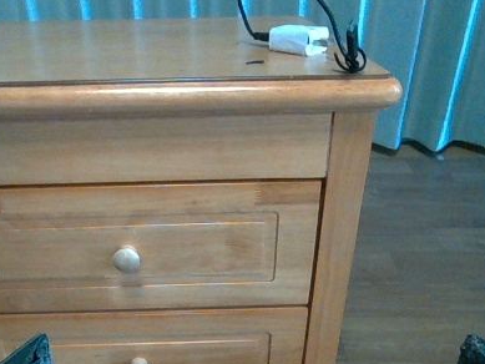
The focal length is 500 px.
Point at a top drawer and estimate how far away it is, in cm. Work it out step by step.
Position in the image: (272, 147)
Endpoints: (111, 120), (112, 182)
Apparent size = sqrt((112 - 111)**2 + (182 - 120)**2) = 62 px
Physical size ~ 5.6 cm
Depth = focal length * physical size / apparent size = 500 * 5.6 / 62 = 45.2 cm
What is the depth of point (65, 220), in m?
0.467
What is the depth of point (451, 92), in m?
1.505
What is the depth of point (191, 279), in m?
0.508
